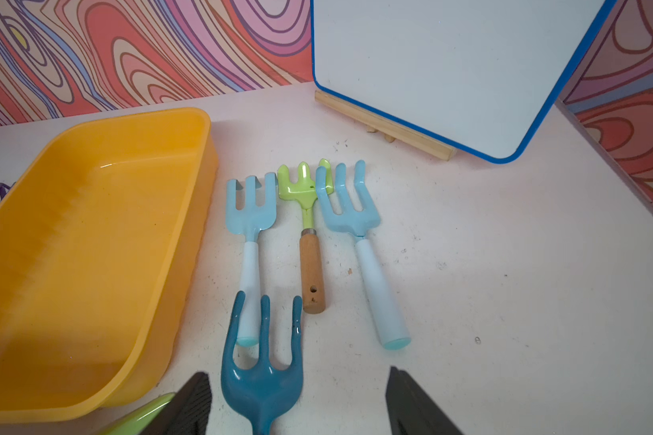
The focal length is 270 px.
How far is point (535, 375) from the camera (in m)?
0.220
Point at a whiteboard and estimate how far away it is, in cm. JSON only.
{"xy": [460, 65], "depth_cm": 26.5}
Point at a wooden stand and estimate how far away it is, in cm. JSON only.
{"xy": [377, 123], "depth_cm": 35.9}
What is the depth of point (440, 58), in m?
0.275
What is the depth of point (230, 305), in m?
0.290
